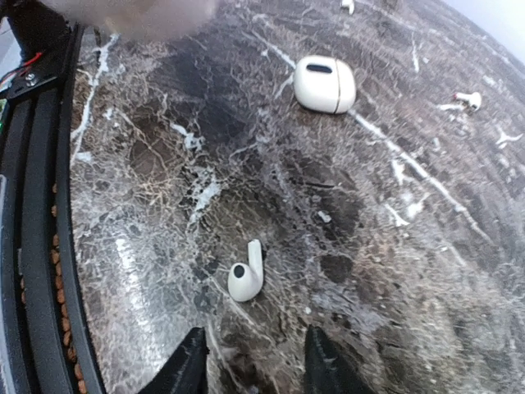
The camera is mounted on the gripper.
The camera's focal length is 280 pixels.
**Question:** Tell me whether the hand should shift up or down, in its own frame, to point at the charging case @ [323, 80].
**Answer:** Up

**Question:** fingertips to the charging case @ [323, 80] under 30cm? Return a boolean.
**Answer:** True

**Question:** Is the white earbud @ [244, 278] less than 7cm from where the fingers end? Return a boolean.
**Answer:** True

